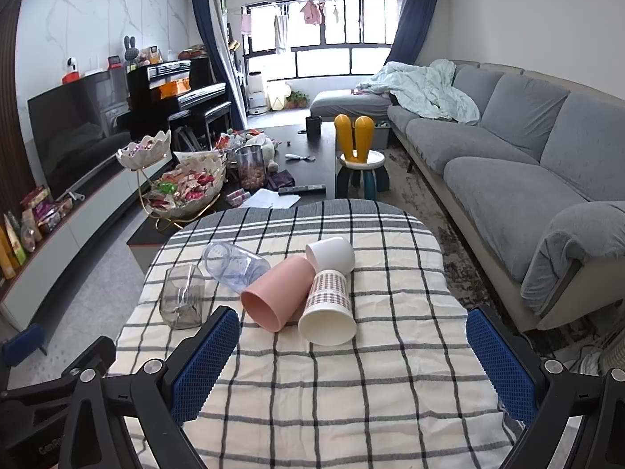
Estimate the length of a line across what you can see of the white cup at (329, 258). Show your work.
True size ≈ 7.0 cm
Endpoints: (310, 263), (354, 253)
Size in pixels = sqrt((354 - 310)^2 + (263 - 253)^2) = 45 px
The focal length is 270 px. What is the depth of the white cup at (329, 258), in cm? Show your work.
Depth = focal length * true size / size in pixels = 270 * 7.0 / 45 = 42.0 cm
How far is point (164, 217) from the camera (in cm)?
66.2
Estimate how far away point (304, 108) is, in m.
4.238
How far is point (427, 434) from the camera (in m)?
0.235
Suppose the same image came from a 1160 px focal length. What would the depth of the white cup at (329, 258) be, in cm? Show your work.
Depth = focal length * true size / size in pixels = 1160 * 7.0 / 45 = 180.4 cm
